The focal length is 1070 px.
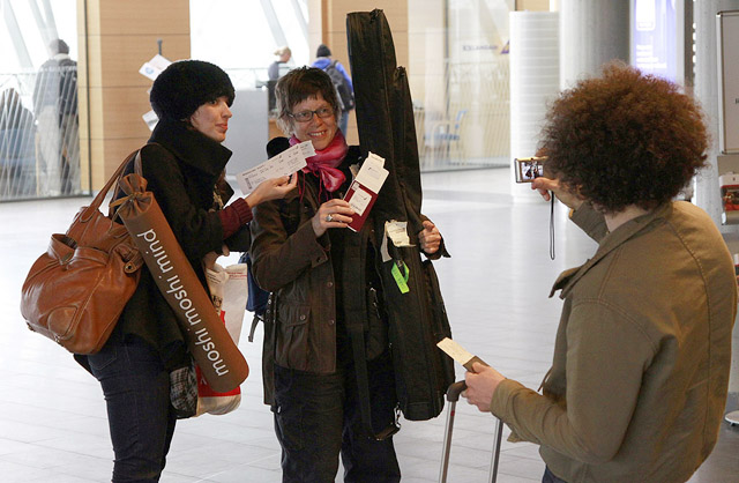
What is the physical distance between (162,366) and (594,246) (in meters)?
7.79

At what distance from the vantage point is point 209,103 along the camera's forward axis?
9.89 feet

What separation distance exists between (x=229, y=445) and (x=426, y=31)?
15.8 metres

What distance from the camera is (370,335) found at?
3020 mm

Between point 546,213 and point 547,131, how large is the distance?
11.3m

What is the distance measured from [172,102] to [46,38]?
13970mm

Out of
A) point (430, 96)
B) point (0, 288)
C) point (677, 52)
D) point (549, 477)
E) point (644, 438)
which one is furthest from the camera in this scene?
point (430, 96)

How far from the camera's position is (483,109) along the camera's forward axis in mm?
20406

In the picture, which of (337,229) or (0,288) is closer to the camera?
(337,229)

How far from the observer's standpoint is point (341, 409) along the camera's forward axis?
3.06 meters

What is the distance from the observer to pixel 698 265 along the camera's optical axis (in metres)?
1.84

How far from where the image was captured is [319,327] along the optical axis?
9.72 feet

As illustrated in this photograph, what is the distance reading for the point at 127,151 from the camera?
16188mm

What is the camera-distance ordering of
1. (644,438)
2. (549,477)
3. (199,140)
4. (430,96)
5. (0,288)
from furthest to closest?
(430,96) → (0,288) → (199,140) → (549,477) → (644,438)

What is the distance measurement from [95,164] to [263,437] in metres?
12.3

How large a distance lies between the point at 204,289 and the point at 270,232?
25cm

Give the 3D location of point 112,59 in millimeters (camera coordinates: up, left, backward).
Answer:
(2736, 3866, -16109)

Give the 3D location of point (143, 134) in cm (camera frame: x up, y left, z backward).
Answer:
(164, 347, -1647)

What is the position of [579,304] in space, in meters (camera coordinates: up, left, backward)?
(-0.11, -0.35, -1.79)

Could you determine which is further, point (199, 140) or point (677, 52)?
point (677, 52)

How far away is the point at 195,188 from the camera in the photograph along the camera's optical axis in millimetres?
2996

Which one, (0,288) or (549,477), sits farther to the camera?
(0,288)

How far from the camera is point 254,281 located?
10.8 feet
